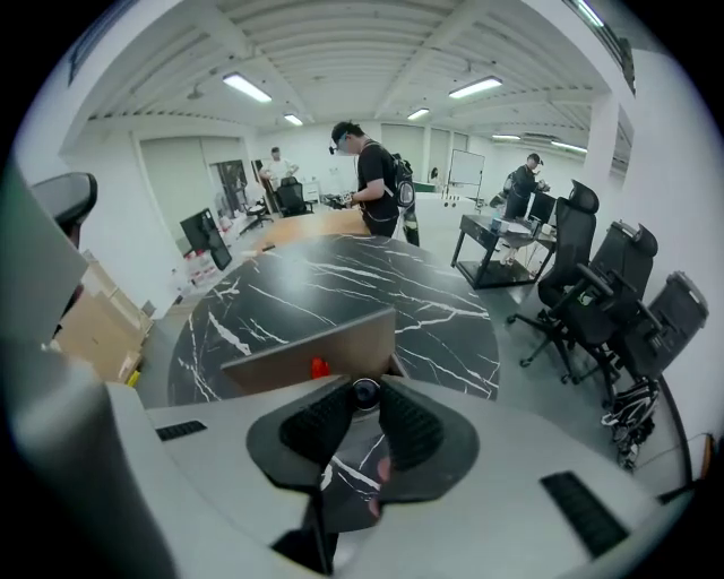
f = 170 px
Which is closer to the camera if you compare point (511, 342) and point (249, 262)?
point (249, 262)
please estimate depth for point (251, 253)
1.19 m
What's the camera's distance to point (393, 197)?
1.23 m
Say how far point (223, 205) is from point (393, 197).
4.83 m
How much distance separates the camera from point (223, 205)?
3.45 m
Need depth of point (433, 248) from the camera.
2.83 m
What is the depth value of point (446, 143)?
4.67 m
